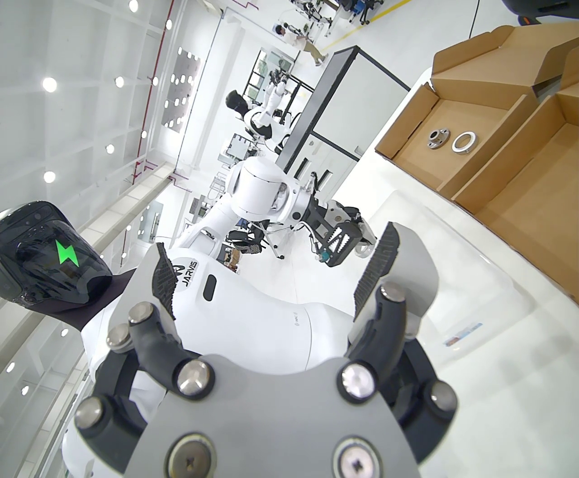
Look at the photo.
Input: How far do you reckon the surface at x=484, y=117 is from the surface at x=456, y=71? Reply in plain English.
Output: The straight-line distance between the surface at x=484, y=117 and the surface at x=456, y=71 is 16.5 cm.
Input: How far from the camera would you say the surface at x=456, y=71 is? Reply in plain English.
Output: The depth of the surface at x=456, y=71 is 49.5 cm.
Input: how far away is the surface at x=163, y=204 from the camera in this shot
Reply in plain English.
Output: The surface at x=163, y=204 is at a depth of 545.0 cm.
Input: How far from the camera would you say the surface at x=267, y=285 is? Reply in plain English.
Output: Seen from the camera, the surface at x=267, y=285 lies at a depth of 356.1 cm.
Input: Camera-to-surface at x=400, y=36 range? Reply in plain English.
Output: The surface at x=400, y=36 has a depth from the camera of 235.1 cm.
